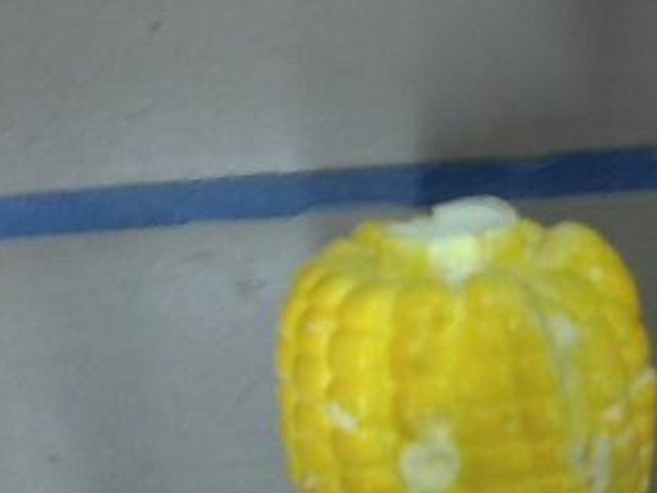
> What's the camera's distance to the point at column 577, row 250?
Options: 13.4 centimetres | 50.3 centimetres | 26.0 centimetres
13.4 centimetres
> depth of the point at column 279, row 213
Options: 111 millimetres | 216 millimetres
216 millimetres
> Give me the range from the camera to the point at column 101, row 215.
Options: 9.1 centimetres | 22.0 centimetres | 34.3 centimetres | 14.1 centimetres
22.0 centimetres
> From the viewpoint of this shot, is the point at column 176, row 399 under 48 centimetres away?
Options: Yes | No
Yes
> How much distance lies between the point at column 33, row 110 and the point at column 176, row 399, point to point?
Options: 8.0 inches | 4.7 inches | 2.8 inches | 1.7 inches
2.8 inches
